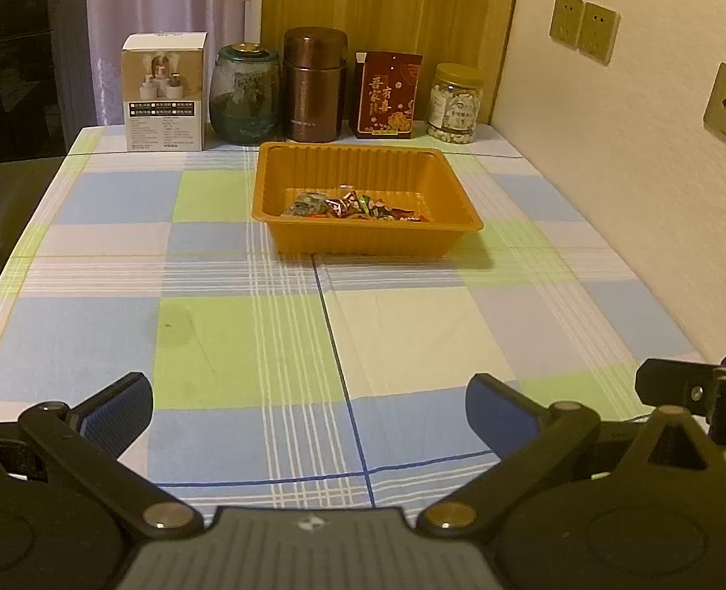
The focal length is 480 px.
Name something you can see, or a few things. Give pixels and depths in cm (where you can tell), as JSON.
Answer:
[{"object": "orange tray", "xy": [368, 239], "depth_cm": 56.3}, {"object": "glass jar", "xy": [246, 94]}, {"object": "red packet", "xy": [388, 95], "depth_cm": 80.4}, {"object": "brown canister", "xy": [315, 86], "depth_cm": 75.5}, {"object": "white box", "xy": [163, 92], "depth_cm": 66.3}, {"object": "small jar", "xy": [455, 105], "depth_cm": 84.1}]

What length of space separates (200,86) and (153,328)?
42.5 centimetres

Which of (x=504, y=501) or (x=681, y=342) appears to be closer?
(x=504, y=501)

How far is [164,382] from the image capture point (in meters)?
0.41

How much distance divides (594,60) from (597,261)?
327 millimetres

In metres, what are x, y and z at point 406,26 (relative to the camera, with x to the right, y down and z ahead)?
(0.094, -0.503, 0.811)

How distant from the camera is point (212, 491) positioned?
0.34 metres

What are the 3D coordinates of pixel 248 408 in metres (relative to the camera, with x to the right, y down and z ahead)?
(-0.098, 0.100, 0.404)

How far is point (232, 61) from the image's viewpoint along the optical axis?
0.69 meters

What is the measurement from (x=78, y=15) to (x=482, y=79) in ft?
2.93

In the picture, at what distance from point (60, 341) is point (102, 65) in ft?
4.66

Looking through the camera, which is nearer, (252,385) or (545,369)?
(252,385)

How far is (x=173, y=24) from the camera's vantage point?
4.451 ft

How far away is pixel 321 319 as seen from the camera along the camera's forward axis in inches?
19.76

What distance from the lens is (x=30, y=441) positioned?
2.87 inches

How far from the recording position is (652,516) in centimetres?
5.7

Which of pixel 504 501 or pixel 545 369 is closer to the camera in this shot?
pixel 504 501

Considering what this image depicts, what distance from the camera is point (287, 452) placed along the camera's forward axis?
378 millimetres
